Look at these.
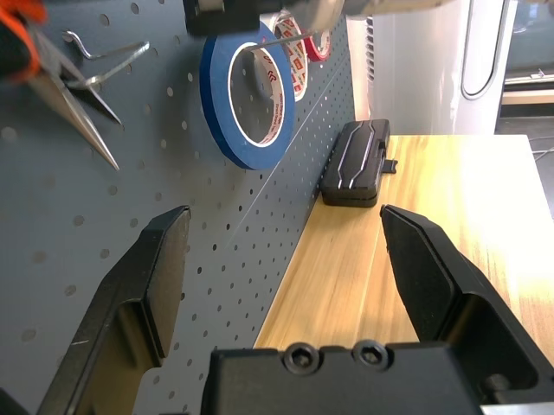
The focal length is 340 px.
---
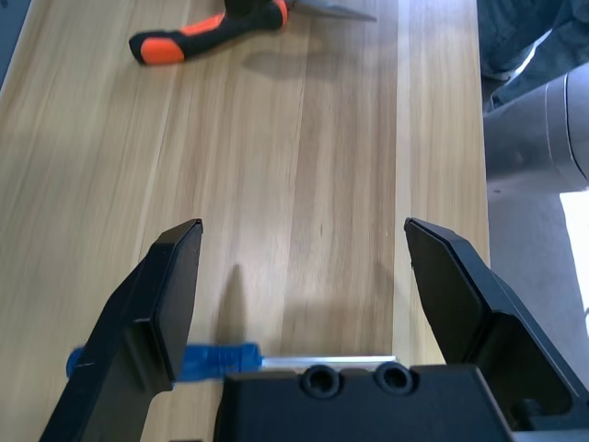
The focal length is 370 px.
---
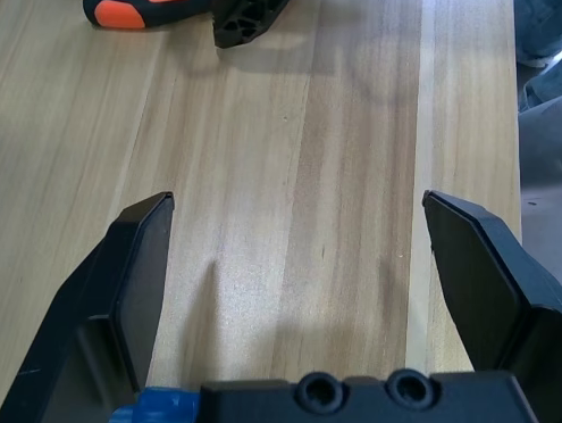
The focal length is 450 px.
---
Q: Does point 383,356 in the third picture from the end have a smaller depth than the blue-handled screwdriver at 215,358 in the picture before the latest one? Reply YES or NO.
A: YES
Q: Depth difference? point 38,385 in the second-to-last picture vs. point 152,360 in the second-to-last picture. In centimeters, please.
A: about 10.3 cm
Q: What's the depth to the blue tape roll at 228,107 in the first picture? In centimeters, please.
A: about 23.2 cm
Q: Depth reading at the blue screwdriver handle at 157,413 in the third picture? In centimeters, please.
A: about 17.6 cm
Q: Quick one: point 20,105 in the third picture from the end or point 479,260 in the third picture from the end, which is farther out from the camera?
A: point 479,260 in the third picture from the end
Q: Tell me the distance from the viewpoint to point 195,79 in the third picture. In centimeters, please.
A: about 23.5 cm
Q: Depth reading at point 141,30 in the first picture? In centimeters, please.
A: about 19.1 cm
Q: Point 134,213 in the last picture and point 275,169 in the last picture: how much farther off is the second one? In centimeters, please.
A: about 11.0 cm
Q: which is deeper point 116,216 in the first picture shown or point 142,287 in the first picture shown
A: point 116,216 in the first picture shown
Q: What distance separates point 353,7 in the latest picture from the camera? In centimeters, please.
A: about 24.9 cm
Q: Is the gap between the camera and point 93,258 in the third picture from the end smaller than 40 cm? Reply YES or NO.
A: YES
